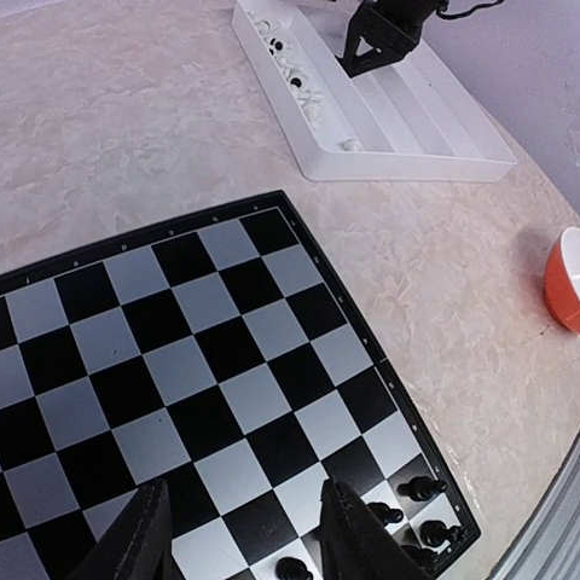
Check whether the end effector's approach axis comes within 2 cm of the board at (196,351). no
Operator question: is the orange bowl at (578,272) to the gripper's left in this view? no
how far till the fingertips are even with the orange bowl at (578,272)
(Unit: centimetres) approximately 25.5 cm
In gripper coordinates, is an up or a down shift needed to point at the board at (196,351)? down
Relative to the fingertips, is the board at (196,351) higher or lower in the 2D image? higher
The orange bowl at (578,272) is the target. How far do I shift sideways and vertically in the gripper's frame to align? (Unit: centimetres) right: 35.2 cm, then down: 4.8 cm
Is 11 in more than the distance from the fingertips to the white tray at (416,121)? no
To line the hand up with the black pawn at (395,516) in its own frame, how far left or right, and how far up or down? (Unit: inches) right: 3.3 in, then down: 4.4 in
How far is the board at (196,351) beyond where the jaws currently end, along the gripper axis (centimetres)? approximately 13.5 cm
